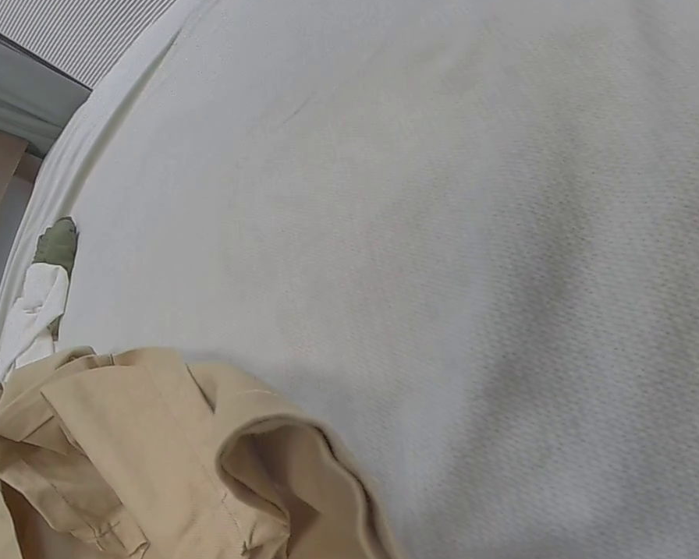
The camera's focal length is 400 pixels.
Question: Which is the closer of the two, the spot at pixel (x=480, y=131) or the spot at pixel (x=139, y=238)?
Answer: The spot at pixel (x=480, y=131).

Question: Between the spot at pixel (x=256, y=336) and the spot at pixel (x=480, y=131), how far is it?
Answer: Approximately 5.3 inches.

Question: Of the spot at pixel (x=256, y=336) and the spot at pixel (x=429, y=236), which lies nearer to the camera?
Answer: The spot at pixel (x=429, y=236).

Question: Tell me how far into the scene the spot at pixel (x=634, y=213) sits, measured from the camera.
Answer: Approximately 4.1 inches.

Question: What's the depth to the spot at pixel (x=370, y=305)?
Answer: Approximately 6.2 inches.

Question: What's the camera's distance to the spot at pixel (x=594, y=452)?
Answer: Approximately 3.4 inches.

